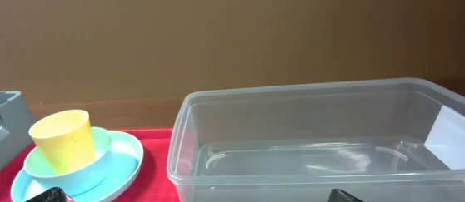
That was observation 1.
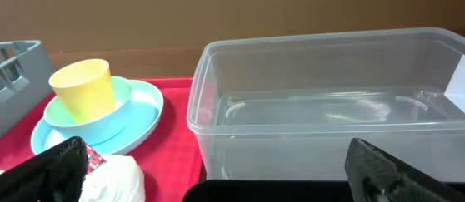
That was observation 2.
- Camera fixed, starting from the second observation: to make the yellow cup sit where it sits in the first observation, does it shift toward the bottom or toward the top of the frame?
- toward the bottom
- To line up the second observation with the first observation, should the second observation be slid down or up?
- down
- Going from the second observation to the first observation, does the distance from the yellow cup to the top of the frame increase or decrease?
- increase
